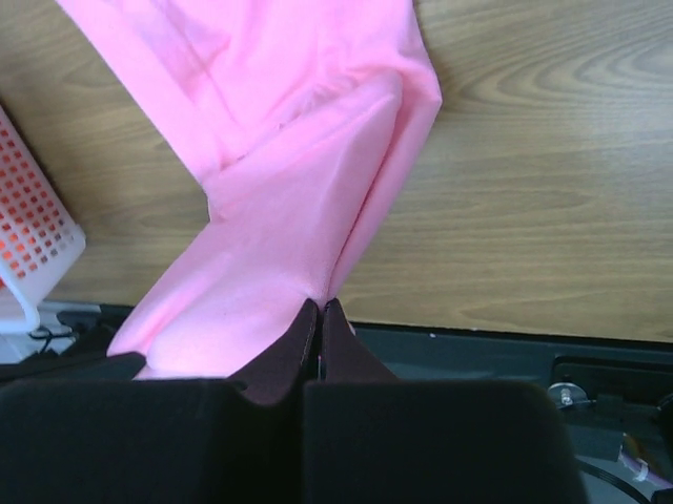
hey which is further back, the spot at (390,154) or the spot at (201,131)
The spot at (201,131).
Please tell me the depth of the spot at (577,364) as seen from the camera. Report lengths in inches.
12.5 inches.
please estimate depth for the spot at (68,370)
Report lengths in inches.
9.7 inches.
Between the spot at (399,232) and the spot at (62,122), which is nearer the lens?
The spot at (399,232).
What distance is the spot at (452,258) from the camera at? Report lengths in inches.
12.2 inches.
